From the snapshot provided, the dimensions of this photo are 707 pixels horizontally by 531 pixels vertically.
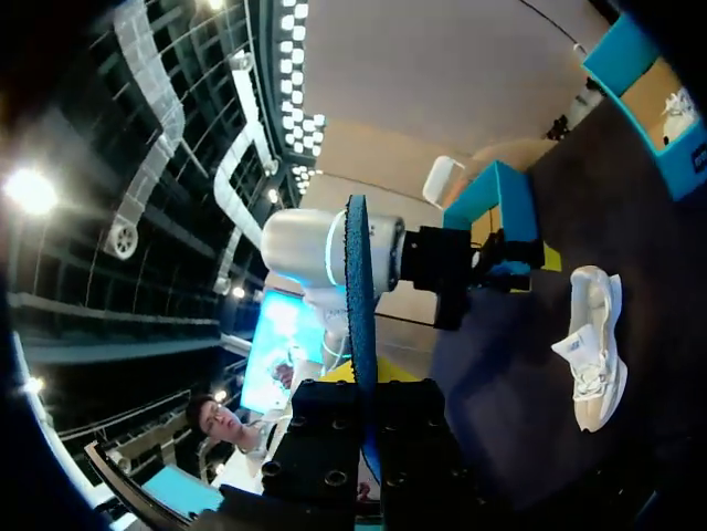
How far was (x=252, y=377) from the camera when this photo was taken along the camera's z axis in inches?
62.16

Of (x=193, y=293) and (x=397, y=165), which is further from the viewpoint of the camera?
(x=193, y=293)

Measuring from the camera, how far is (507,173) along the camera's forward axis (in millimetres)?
535

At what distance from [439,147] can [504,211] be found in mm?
1564

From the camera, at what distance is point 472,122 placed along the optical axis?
4.324 ft

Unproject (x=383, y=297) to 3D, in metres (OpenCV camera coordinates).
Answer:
(0.132, 0.228, 2.120)

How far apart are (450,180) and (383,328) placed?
138.4 cm

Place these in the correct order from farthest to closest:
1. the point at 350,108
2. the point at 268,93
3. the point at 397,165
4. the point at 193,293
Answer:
the point at 193,293
the point at 268,93
the point at 397,165
the point at 350,108

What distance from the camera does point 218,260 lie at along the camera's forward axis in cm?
673.4

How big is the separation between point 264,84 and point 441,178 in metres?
6.802

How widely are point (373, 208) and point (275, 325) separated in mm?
1587

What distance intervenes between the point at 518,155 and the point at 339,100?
136.6 cm

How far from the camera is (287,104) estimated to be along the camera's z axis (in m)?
5.381

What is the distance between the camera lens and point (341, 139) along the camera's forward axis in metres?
2.118

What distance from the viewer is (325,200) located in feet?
8.006

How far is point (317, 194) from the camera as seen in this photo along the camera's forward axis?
2.446 m

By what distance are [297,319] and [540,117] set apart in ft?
8.033

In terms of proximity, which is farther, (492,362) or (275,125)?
(275,125)

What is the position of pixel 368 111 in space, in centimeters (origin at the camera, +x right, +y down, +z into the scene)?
(-0.8, -121.8, 146.2)

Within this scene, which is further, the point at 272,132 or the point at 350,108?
the point at 272,132

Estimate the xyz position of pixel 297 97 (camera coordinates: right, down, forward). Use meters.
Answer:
(-2.091, -5.073, 5.159)

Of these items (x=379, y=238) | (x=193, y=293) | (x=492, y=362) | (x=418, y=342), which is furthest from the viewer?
(x=193, y=293)

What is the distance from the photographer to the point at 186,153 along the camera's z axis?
159.41 inches
